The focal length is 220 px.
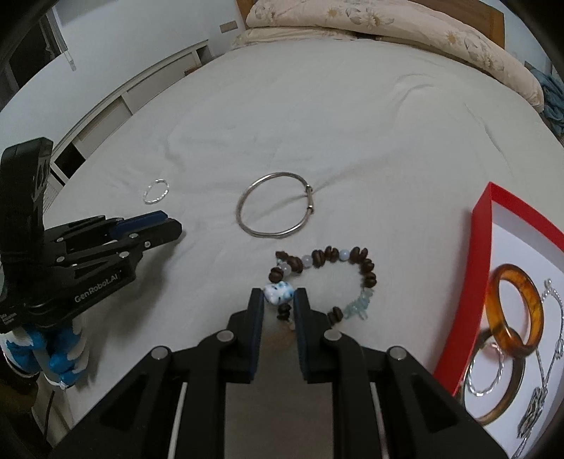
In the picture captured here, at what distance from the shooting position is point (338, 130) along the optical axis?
22.3 centimetres

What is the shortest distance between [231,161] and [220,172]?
0.018m

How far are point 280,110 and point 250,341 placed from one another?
30.2 centimetres

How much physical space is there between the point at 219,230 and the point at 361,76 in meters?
0.406

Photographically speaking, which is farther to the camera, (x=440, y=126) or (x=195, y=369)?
(x=440, y=126)

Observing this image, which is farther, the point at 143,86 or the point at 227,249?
the point at 143,86

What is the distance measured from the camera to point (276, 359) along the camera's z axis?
11.9 centimetres

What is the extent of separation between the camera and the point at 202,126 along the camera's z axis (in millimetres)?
308

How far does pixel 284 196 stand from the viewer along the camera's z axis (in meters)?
0.185

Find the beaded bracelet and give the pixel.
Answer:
[330, 257]

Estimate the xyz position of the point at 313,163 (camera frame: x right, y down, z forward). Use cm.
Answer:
(3.3, -7.1, 20.0)

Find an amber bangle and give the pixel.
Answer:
(515, 311)

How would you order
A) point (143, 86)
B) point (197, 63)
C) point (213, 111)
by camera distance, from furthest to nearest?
1. point (197, 63)
2. point (143, 86)
3. point (213, 111)

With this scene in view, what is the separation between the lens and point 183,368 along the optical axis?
0.060 metres

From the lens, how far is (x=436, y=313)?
0.108 m

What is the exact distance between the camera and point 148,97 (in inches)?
43.18

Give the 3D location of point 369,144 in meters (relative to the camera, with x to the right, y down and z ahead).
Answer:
(0.096, -0.098, 0.201)

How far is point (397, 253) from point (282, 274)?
0.083 m

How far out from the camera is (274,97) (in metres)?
0.311
